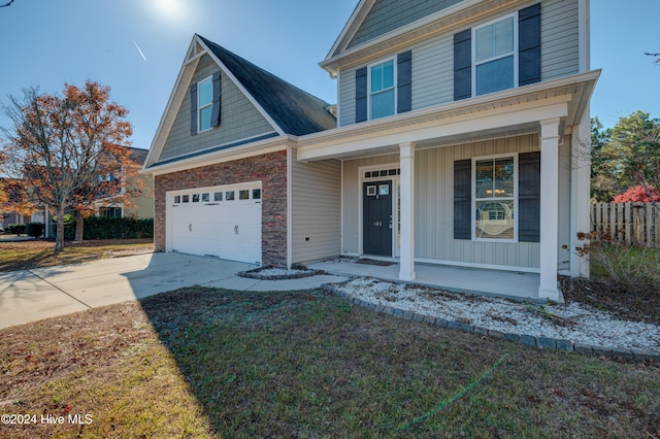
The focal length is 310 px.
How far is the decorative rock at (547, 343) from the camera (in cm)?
336.8
